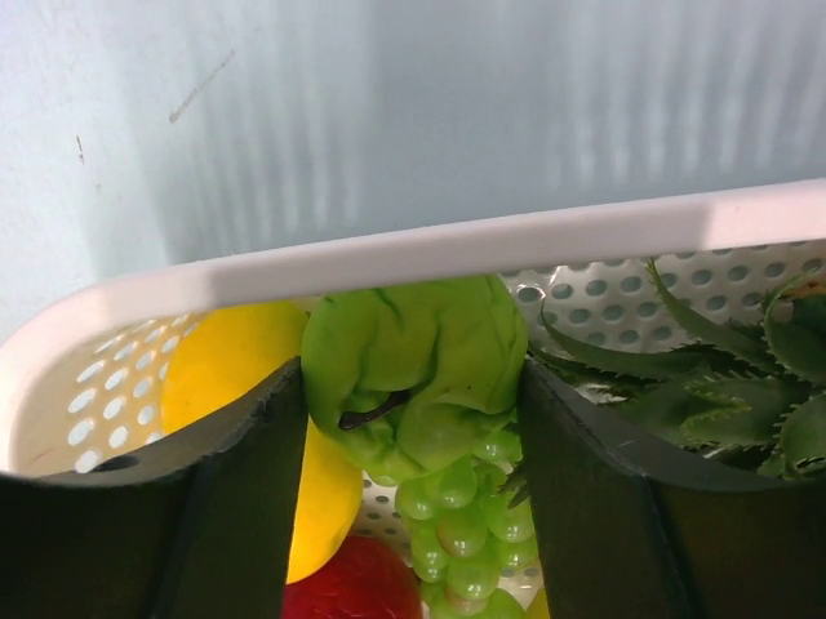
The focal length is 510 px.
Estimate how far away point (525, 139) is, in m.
0.162
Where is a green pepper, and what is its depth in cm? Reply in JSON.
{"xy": [411, 366], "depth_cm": 12.8}
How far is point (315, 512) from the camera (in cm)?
17.1
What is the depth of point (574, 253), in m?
0.088
